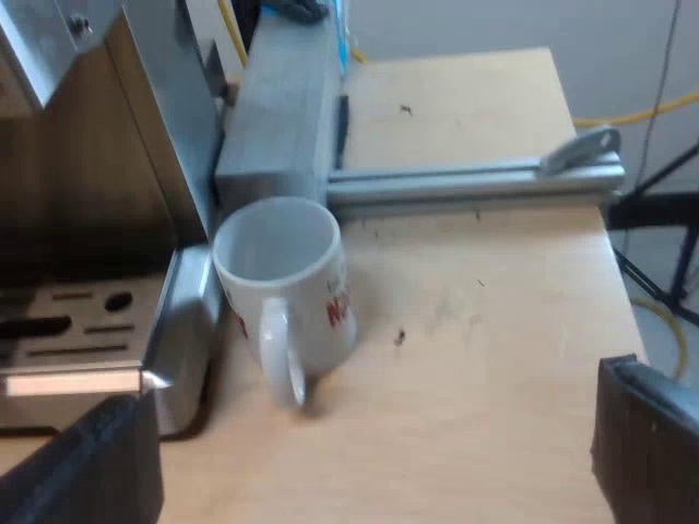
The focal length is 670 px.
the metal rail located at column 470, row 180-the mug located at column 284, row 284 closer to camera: the mug
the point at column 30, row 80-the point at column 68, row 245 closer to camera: the point at column 30, row 80
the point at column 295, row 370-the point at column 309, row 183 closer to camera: the point at column 295, row 370
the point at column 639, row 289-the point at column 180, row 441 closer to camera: the point at column 180, row 441
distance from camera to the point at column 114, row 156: 44 centimetres
